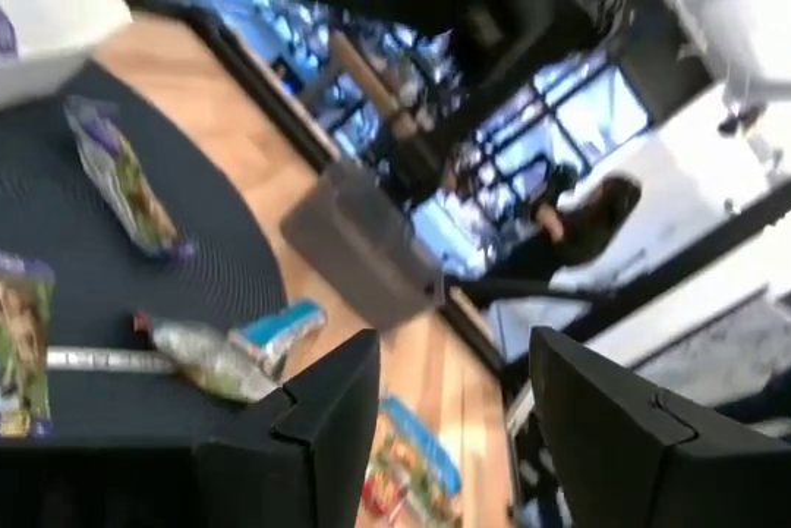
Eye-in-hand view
Question: Quick sanity check: is the grey bin at pixel (347, 229) closer than 0.8m to the end effector tips?
(a) No
(b) Yes
Answer: (b) Yes

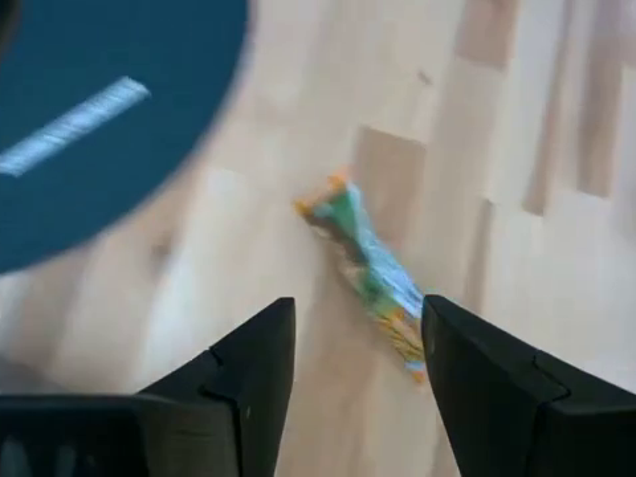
Question: Quick sanity check: is the thin white label strip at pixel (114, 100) closer than 0.2m to the end effector tips?
(a) No
(b) Yes
Answer: (a) No

